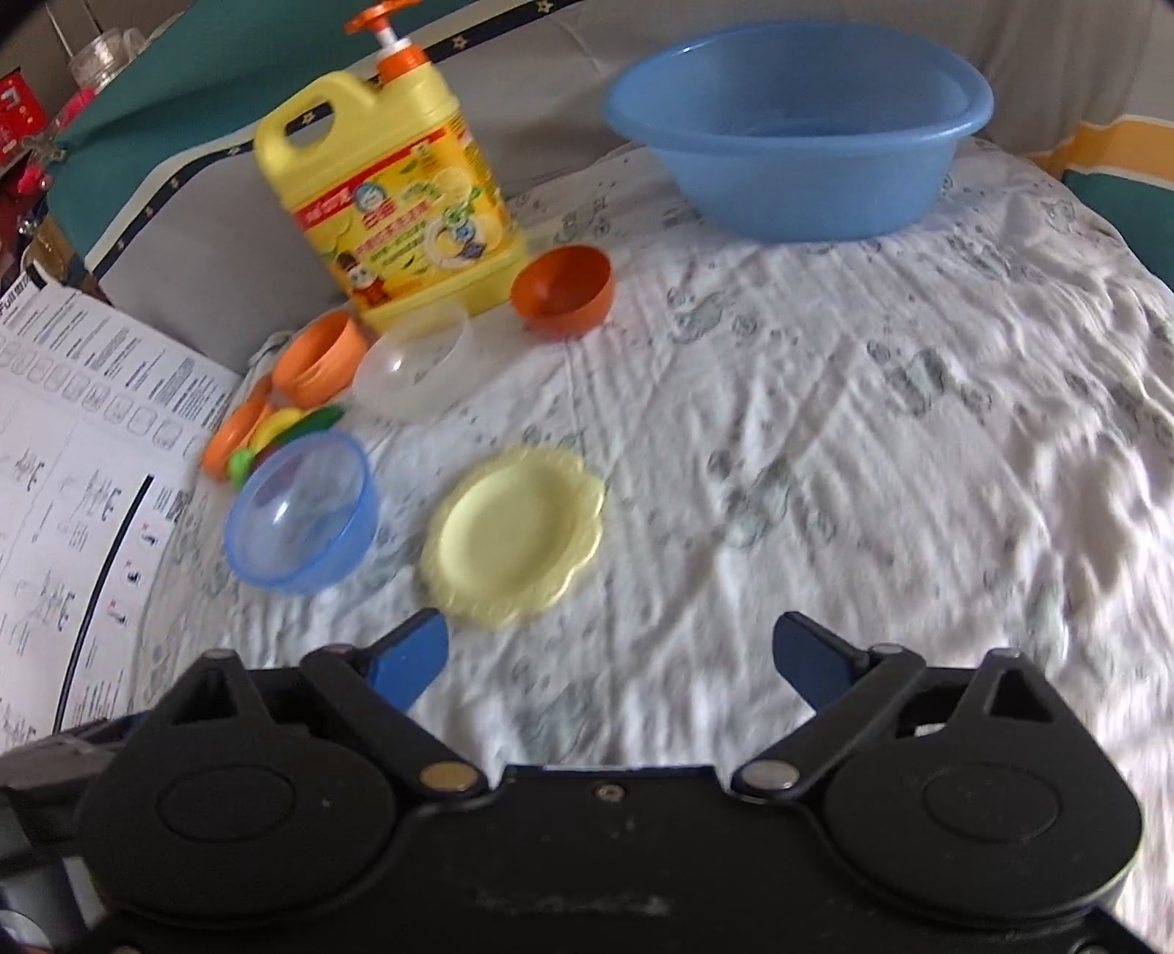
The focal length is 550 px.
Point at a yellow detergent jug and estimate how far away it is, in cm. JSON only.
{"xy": [396, 205], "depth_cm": 32.5}
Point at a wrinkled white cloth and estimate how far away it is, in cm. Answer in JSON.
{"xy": [844, 455], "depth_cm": 22.3}
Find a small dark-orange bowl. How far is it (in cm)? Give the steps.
Pixel: (563, 288)
Edges: (514, 310), (613, 277)
Span in the image = √((613 − 514)² + (310 − 277)²) = 104 px
Real span ≈ 6.4 cm
Distance = focal length × real span ÷ span in the image = 550 × 6.4 ÷ 104 = 33.8 cm
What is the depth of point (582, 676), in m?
0.207
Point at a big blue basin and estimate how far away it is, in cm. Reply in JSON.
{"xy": [796, 125], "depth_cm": 39.3}
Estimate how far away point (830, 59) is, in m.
0.327
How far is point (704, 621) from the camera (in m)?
0.204
